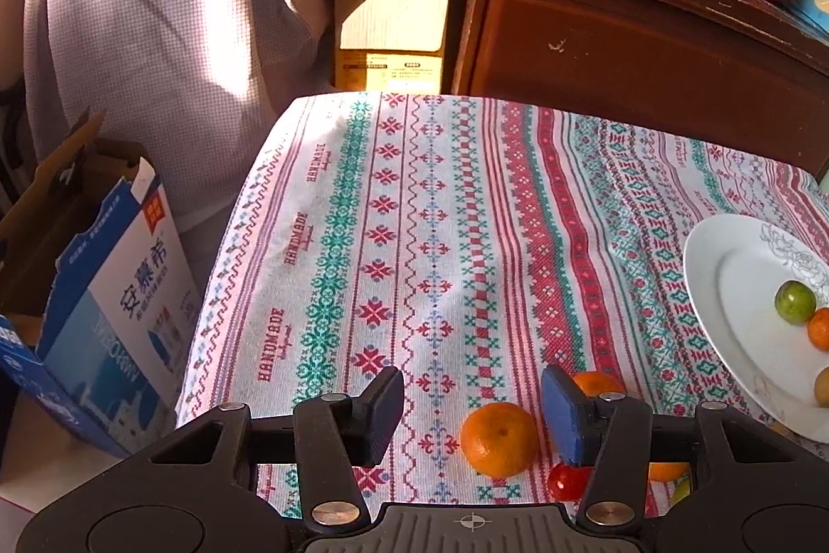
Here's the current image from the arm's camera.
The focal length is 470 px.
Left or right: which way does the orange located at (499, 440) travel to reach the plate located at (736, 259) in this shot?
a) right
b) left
a) right
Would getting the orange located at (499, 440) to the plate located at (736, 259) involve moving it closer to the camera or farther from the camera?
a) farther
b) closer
a) farther
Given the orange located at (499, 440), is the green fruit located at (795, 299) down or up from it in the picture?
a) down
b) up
b) up
